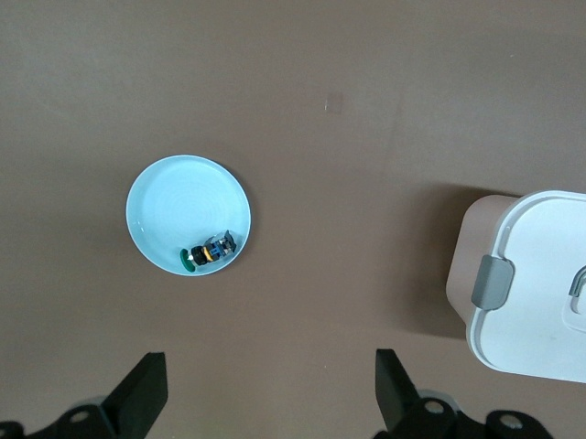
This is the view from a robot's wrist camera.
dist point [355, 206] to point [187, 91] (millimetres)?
300

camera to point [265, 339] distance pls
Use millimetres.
597

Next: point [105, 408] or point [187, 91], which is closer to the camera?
point [105, 408]

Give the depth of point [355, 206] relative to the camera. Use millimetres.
549

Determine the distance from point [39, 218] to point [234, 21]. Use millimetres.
417

